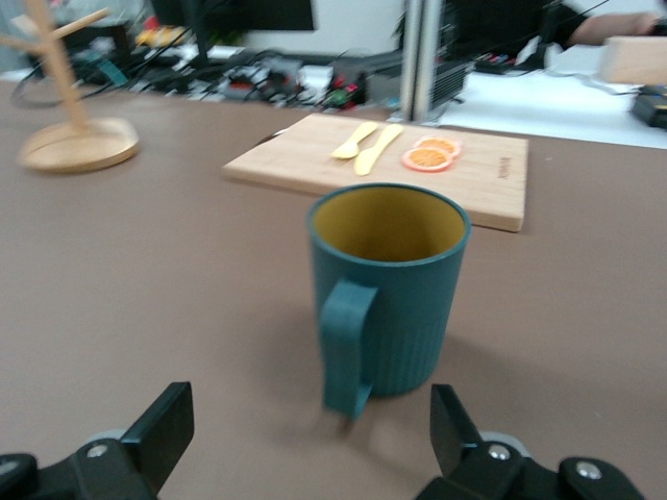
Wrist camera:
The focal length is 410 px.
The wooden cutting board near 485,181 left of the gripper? no
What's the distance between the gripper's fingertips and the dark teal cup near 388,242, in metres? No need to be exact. 0.12 m
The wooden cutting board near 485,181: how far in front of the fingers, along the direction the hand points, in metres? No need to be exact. 0.28 m
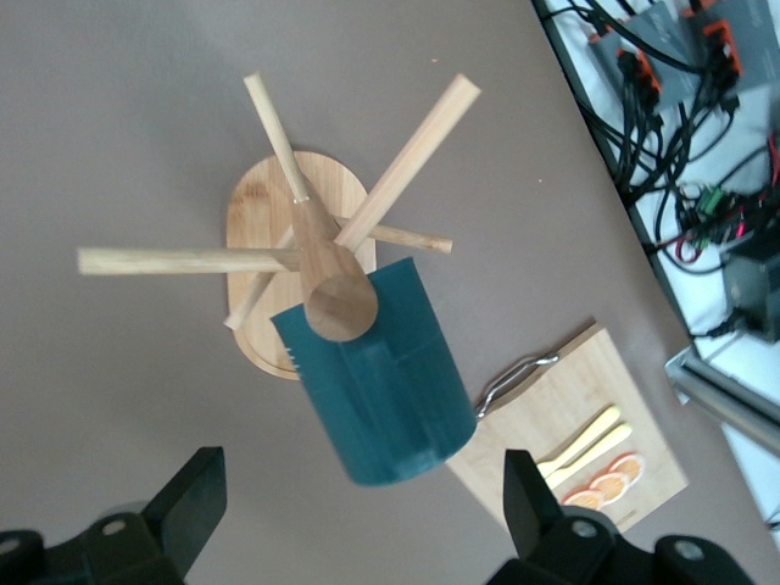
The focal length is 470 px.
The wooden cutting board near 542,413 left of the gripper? no
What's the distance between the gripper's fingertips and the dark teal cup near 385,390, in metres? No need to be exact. 0.04 m
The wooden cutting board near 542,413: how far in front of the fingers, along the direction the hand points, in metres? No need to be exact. 0.39 m
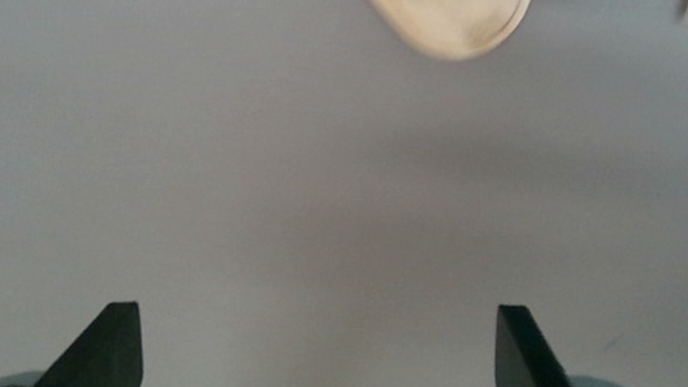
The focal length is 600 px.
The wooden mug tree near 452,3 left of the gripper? no
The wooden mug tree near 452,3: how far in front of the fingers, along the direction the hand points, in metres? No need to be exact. 0.41 m
